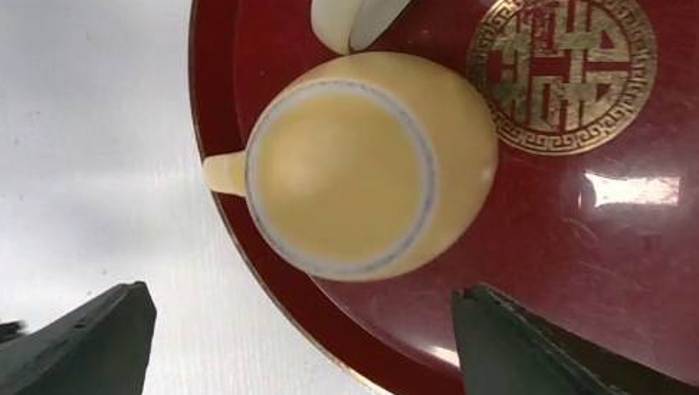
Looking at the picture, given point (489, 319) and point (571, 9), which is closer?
point (489, 319)

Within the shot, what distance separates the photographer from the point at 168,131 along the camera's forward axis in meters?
0.30

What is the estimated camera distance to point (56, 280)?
0.34m

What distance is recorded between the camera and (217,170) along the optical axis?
0.23m

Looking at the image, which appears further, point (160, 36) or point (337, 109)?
point (160, 36)

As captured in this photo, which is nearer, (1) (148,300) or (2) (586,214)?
(1) (148,300)

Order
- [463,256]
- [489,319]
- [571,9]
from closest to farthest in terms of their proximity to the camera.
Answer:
[489,319], [571,9], [463,256]

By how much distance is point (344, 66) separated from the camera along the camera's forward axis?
0.18 m

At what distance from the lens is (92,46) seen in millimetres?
309

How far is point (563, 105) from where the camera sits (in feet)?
0.84

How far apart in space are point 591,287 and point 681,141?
6.6 cm

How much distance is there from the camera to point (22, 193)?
0.33 metres

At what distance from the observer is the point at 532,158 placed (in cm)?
26.1

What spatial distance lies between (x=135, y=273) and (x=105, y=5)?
0.451ft

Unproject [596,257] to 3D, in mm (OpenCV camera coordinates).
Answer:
(100, 25, 259)

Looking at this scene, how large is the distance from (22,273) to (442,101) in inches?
10.88

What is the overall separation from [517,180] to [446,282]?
2.11 inches

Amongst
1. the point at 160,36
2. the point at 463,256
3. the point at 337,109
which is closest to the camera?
the point at 337,109

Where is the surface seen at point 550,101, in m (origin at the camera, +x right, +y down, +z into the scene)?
(0.080, -0.038, 0.256)

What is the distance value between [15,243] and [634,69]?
322mm

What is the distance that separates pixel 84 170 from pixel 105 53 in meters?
0.06

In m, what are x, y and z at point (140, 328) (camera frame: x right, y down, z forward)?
(-0.048, 0.030, 0.137)

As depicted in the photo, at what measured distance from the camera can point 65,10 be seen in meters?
0.31
